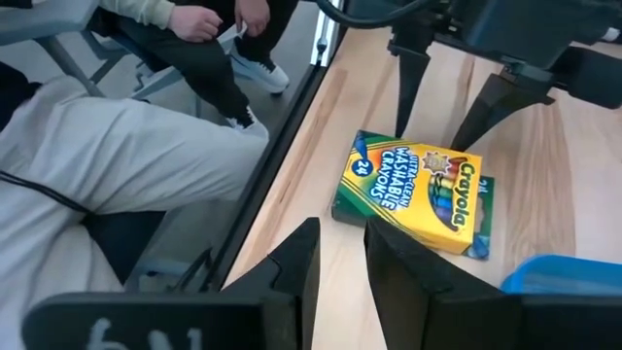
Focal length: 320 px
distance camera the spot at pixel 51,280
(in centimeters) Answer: Roughly 45.1 cm
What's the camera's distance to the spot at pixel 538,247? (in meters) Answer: Roughly 0.226 m
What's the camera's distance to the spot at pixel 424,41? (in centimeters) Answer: Roughly 21.1 cm
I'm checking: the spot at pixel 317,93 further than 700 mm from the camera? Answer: Nope
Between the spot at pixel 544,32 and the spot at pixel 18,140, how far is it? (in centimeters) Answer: Roughly 66.6 cm
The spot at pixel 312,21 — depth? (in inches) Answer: Roughly 59.0 in
